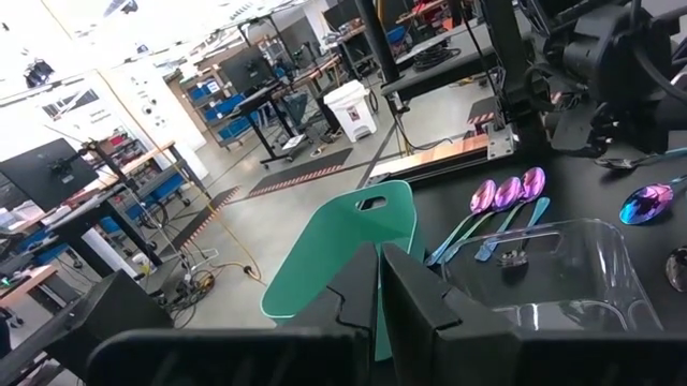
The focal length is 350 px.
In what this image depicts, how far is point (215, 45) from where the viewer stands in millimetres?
5233

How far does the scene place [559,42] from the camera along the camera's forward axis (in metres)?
0.352

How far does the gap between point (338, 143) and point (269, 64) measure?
4.357 feet

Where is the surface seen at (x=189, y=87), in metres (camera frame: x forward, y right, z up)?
(5.423, -2.466, 1.710)

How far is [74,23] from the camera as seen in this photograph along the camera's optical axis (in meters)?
4.196

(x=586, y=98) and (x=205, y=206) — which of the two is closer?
(x=586, y=98)

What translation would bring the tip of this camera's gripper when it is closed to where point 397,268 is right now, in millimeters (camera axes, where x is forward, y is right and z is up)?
(-25, 2, 1)

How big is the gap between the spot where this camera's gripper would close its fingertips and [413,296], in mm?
40

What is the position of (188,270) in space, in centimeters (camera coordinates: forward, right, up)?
(311.6, -142.5, -67.2)

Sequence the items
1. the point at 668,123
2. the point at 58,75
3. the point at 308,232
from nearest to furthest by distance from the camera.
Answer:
the point at 668,123 → the point at 308,232 → the point at 58,75

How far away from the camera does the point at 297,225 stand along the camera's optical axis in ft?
9.860

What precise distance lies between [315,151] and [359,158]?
1092 millimetres

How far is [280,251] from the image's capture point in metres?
2.755

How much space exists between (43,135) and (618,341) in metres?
5.665

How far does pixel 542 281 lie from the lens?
40.6cm

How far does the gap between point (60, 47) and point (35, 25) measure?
0.297 m

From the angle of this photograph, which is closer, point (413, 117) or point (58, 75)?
point (413, 117)

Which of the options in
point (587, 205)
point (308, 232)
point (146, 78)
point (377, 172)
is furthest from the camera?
point (146, 78)

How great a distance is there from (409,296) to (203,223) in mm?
4501

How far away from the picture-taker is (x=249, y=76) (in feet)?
14.341

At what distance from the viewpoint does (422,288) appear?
0.073m

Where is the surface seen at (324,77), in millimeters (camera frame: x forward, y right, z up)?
(5211, -329, 1780)

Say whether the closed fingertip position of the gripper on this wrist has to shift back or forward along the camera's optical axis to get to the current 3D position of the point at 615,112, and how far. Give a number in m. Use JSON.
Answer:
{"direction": "forward", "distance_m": 0.238}

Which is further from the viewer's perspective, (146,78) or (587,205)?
(146,78)

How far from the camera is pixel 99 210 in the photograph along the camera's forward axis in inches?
114.66

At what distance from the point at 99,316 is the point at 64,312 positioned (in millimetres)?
352

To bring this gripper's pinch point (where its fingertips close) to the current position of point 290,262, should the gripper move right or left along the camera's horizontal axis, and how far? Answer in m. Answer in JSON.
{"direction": "left", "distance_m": 0.099}
